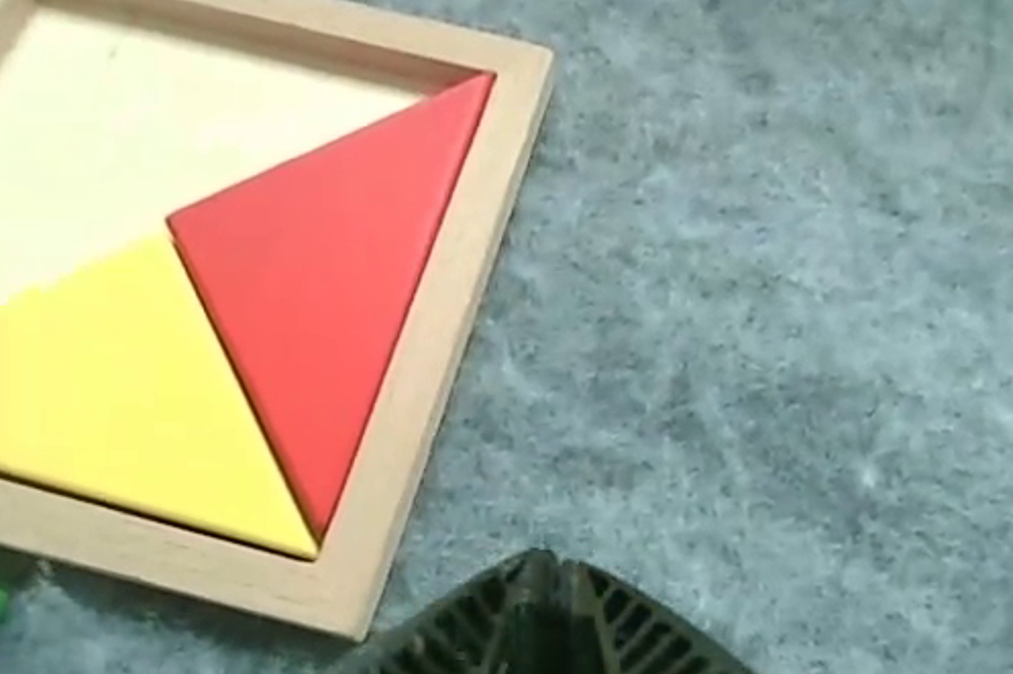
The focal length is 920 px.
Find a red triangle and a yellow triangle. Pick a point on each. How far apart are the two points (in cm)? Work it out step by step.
Red triangle: at (341, 251), depth ≈ 16.6 cm
Yellow triangle: at (107, 373), depth ≈ 15.6 cm
Gap across the image ≈ 4.3 cm
Depth gap = 16.6 - 15.6 = 1.0 cm
Distance = sqrt(gap across the image^2 + depth gap^2) = sqrt(4.3^2 + 1.0^2) = 4.4 cm
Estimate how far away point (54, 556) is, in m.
0.147
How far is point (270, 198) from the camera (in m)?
0.169
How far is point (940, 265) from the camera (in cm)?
18.0
